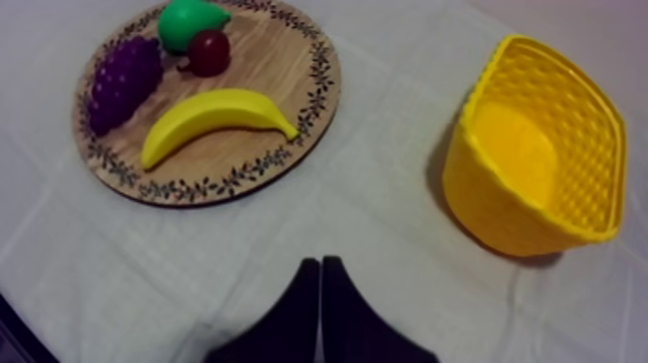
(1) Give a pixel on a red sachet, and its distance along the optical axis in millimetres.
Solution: Not visible.
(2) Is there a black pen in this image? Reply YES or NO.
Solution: NO.
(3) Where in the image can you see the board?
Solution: column 288, row 145
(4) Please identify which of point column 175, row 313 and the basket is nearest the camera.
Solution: point column 175, row 313
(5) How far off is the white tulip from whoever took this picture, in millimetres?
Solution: Can't see any white tulip.
